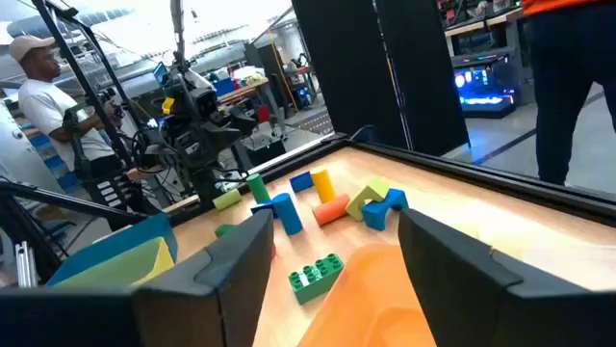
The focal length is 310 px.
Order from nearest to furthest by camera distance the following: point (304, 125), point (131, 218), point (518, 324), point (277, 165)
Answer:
point (518, 324)
point (131, 218)
point (277, 165)
point (304, 125)

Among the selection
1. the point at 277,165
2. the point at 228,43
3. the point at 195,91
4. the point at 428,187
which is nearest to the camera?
the point at 428,187

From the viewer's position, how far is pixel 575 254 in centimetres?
29.4

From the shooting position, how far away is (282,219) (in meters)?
0.508

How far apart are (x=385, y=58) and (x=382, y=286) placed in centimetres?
130.9

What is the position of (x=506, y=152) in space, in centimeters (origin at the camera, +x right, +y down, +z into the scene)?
(141.6, -14.2, 221.7)

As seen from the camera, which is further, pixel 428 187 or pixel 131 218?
pixel 131 218

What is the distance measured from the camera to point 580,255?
290 millimetres

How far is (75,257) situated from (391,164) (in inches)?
25.49

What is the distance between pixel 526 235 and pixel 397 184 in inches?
9.48

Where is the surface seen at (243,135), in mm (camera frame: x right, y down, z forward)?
(-126, -72, 604)

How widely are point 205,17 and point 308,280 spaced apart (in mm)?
4545

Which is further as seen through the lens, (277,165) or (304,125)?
(304,125)

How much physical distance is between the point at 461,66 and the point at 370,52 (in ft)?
7.494

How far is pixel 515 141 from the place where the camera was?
232.2 centimetres

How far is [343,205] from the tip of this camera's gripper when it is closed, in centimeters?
39.5

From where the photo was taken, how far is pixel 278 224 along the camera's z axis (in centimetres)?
54.8

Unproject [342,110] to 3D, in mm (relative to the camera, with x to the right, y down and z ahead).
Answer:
(157, -289, 1451)

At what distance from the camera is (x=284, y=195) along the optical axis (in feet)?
1.647

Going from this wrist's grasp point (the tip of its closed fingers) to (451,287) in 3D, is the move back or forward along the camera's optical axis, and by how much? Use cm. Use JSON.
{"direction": "back", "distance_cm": 3.3}

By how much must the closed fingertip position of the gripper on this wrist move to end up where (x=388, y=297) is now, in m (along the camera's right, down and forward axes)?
(0.068, 0.104, 0.197)

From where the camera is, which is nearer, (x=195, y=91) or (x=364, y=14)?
(x=195, y=91)

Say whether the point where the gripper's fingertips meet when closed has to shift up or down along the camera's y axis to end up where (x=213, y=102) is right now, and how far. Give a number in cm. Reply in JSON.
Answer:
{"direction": "up", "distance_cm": 15.6}

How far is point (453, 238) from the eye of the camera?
79 mm

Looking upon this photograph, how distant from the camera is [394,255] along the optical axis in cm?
29.1

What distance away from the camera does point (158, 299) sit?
38mm

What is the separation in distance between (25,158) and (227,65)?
2568 mm
